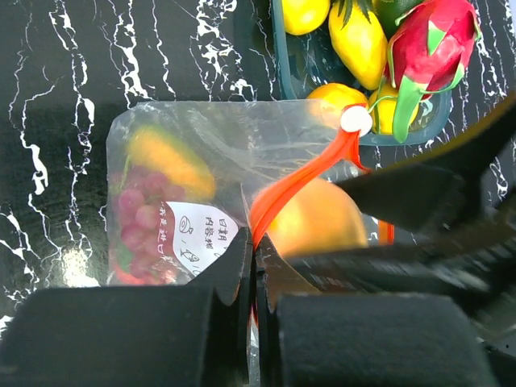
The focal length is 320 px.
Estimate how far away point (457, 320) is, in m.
0.03
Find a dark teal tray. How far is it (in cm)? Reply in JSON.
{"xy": [309, 64], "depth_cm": 44.3}
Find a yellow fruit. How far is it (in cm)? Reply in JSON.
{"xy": [359, 43], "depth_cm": 39.5}
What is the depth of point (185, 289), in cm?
3.5
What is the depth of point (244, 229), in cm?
14.4
